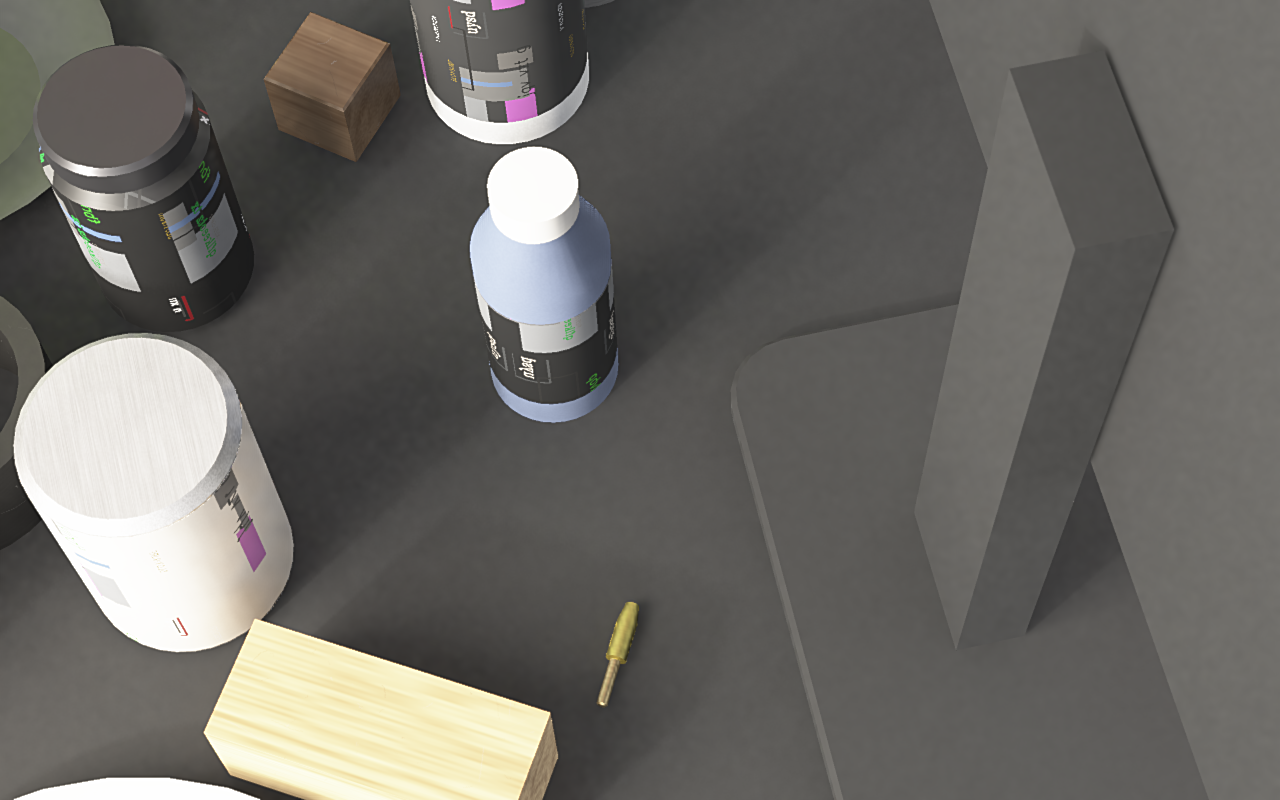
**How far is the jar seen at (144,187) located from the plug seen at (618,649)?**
232mm.

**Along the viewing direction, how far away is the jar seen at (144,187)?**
752mm.

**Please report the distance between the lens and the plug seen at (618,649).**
767mm.

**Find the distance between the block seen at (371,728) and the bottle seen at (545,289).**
159mm.

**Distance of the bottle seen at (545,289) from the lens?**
736mm.

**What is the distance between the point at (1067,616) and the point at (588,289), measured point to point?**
206mm.

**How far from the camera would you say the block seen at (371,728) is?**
715mm.

